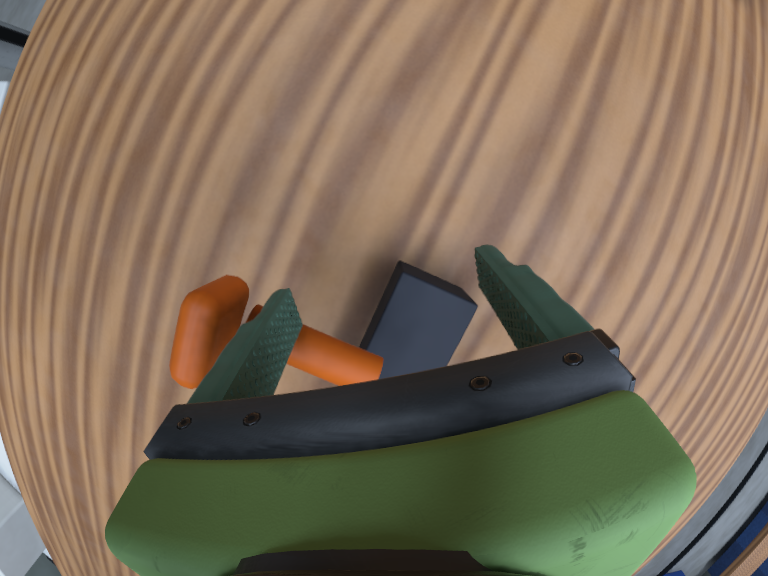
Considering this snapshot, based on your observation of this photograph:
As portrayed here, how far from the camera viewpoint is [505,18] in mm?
235

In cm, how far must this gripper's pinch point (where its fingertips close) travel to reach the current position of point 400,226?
10.7

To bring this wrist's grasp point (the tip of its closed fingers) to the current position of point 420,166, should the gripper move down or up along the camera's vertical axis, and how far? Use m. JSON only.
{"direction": "up", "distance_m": 0.098}

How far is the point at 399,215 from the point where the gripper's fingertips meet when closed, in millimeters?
110

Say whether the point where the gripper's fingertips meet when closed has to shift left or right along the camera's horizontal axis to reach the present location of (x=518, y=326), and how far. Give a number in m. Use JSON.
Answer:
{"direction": "right", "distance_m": 0.048}

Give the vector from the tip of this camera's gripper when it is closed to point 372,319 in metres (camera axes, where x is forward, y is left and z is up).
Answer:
(0.100, 0.010, -0.026)

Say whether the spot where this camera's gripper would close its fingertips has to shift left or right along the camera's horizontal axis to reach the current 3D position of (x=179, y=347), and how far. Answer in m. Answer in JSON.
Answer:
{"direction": "left", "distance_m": 0.097}

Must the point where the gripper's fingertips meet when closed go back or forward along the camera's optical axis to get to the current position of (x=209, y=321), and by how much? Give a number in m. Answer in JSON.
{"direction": "back", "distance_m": 0.042}

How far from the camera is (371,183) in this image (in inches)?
10.69

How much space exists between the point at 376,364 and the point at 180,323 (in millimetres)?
109

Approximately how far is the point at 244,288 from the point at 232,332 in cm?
2.5

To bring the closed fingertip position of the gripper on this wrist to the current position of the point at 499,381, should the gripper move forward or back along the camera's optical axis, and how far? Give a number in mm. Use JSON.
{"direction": "back", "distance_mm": 120}

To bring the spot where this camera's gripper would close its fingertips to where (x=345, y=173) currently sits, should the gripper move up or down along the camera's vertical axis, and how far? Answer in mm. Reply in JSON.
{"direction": "up", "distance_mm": 92}

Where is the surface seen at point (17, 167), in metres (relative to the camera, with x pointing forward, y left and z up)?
(0.253, 0.481, 0.158)

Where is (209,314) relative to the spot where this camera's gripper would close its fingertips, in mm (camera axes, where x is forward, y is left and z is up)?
(-43, 79, -12)

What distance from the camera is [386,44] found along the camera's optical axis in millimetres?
244

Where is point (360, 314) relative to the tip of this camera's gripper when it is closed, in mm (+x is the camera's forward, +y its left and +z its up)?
(110, 20, -23)

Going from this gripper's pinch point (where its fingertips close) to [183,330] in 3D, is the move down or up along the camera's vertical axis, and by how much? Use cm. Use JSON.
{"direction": "down", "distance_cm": 2.0}

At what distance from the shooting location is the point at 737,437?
0.357 metres
